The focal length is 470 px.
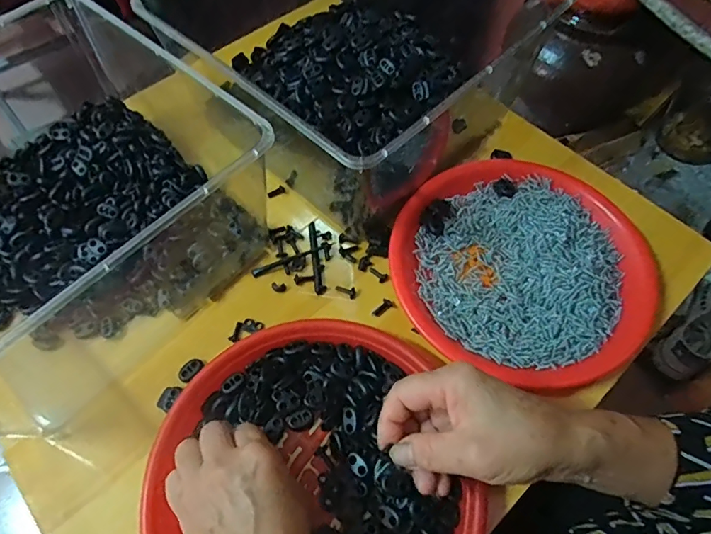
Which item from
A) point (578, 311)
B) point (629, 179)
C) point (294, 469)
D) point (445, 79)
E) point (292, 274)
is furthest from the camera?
point (629, 179)

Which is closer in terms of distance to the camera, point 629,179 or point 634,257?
point 634,257

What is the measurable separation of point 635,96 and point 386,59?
820mm

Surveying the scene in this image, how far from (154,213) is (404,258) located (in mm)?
245

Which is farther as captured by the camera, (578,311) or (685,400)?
(685,400)

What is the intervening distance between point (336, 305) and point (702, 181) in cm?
111.9

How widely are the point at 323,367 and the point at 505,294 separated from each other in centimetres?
17.4

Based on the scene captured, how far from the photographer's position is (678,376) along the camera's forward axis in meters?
0.82

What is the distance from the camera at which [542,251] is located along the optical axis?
42.4 cm

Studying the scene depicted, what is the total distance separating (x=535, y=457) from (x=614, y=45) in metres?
0.95

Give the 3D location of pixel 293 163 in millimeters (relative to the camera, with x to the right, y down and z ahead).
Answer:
(-65, -108, 490)

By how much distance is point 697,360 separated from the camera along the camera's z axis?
31.76 inches

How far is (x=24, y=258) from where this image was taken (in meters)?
0.44

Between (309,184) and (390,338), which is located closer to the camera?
(390,338)

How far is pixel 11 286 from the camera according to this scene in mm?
433

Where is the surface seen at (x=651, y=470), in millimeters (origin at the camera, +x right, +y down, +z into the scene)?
(181, 124, 286)

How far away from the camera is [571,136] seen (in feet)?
3.59

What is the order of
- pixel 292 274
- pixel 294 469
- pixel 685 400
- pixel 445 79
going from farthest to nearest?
pixel 685 400, pixel 445 79, pixel 292 274, pixel 294 469

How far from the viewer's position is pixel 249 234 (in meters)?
0.45

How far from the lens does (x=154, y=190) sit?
46.7 cm

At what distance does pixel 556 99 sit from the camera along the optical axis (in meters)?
1.00

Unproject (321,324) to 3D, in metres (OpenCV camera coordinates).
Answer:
(-0.028, 0.048, 0.393)

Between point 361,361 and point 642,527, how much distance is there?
0.25 meters
